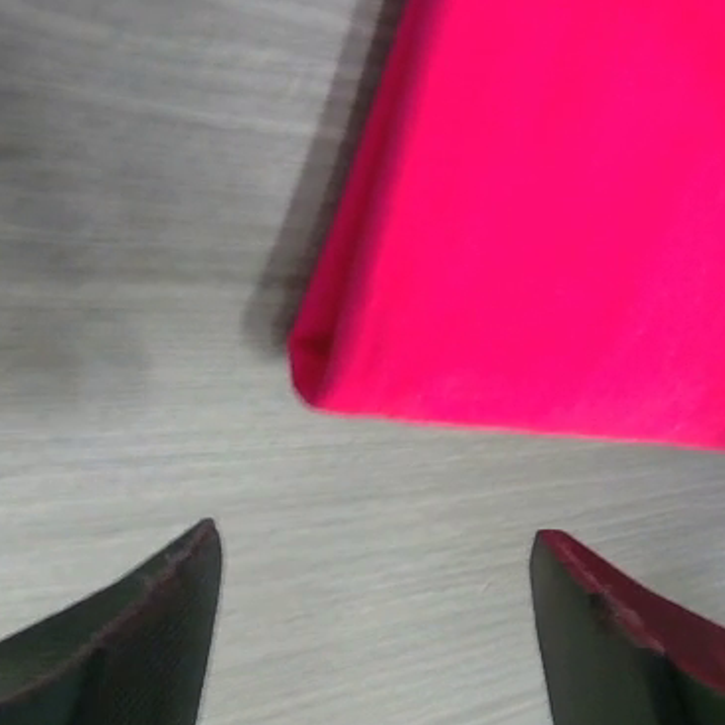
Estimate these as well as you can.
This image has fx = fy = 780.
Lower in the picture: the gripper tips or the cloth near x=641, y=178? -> The gripper tips
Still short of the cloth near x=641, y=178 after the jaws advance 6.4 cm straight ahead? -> Yes
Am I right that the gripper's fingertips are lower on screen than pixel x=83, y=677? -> No
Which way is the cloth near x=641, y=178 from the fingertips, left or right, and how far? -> Right 6.5 cm
